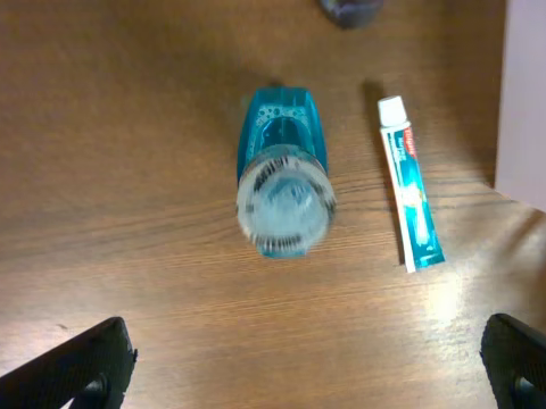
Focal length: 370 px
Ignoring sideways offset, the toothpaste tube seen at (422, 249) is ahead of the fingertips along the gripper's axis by 188 millimetres.
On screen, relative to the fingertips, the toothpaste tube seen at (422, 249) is higher.
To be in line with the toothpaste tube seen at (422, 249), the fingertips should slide 92 millimetres right.
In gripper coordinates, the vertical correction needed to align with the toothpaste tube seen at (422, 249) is 95 millimetres down.
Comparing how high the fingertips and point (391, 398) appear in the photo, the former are higher.
